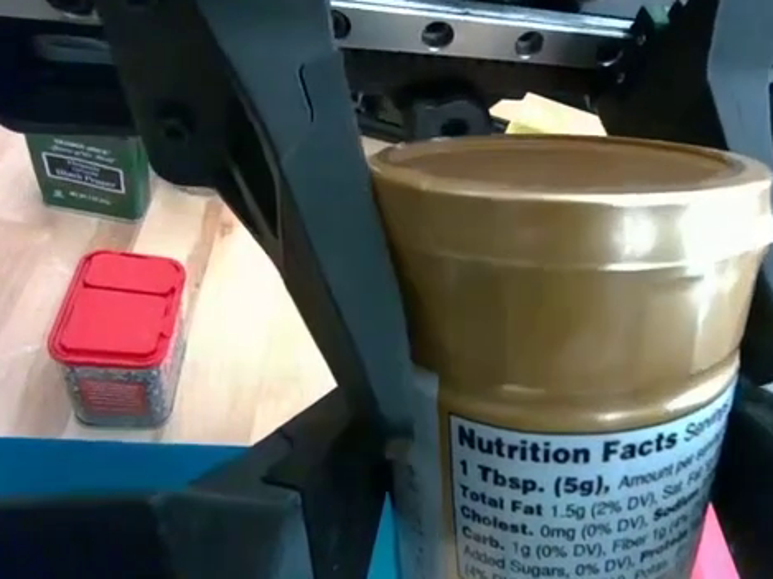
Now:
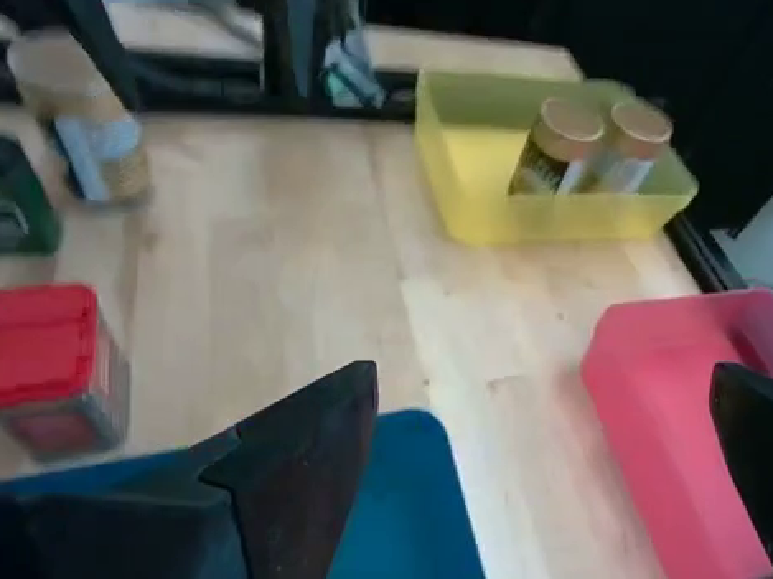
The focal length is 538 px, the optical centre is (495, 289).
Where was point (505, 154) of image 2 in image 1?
hidden
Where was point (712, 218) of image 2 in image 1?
hidden
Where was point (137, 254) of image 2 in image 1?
[213, 237]
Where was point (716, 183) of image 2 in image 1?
hidden
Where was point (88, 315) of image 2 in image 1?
[174, 293]
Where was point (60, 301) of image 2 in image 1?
[152, 273]
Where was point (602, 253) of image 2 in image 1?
hidden
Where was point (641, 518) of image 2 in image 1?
out of view
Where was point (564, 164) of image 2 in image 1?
hidden
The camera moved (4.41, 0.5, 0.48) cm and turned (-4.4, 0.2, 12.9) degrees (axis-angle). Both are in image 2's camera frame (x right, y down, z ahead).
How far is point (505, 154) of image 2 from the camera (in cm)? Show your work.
In image 1: hidden, so can't triangulate
Depth by eye ≈ 59.3 cm
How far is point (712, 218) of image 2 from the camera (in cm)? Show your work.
In image 1: hidden, so can't triangulate
Depth by eye ≈ 192.8 cm
